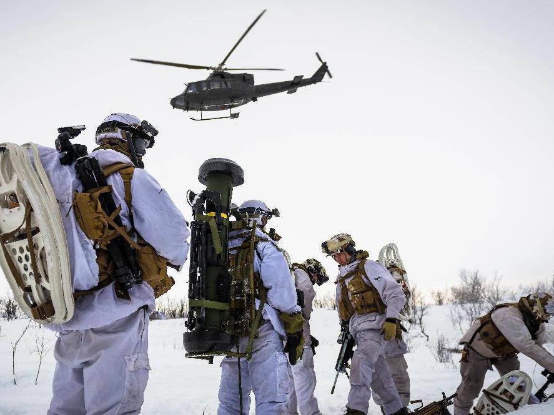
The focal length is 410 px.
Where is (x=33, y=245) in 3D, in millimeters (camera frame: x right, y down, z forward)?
(-1134, 178, 1855)

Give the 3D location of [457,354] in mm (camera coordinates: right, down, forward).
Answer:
(5586, 4566, 13234)

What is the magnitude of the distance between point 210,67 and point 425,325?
18020 millimetres

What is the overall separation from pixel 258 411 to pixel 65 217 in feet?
7.34

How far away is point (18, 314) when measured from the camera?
15438 mm

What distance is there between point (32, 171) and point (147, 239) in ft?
2.10

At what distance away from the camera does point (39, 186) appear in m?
1.81

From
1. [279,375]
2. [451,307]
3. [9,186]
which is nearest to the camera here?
[9,186]

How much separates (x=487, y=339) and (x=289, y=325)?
3.31 metres

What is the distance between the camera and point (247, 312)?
3582mm

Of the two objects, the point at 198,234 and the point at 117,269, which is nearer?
the point at 117,269

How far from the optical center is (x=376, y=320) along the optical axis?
17.4ft

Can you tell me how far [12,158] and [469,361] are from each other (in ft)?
18.9

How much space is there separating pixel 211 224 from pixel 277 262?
0.73m

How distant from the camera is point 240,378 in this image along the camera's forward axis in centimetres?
333

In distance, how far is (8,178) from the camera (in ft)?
6.40

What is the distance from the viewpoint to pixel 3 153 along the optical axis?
1929 mm

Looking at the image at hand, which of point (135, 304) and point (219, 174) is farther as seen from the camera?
point (219, 174)

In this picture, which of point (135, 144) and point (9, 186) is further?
point (135, 144)

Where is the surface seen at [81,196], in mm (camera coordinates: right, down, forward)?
(-958, -52, 1968)

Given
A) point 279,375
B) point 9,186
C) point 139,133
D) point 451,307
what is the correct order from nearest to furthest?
point 9,186 < point 139,133 < point 279,375 < point 451,307

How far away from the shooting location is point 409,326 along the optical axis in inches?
758

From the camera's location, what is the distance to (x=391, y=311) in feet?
16.9
